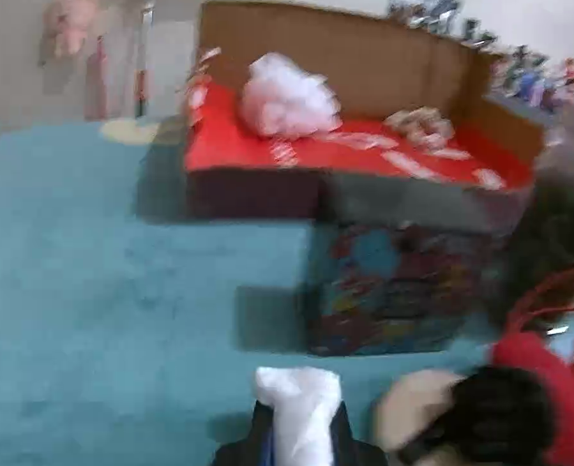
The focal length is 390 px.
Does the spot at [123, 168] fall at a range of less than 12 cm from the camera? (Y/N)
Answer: N
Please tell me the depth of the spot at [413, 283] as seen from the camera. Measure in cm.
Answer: ~13.7 cm
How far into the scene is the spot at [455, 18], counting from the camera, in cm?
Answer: ~127.6 cm
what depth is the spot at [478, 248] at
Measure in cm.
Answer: ~13.1 cm
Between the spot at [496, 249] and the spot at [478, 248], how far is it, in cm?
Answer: ~0.9 cm
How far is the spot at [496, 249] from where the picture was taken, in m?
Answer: ~0.133 m
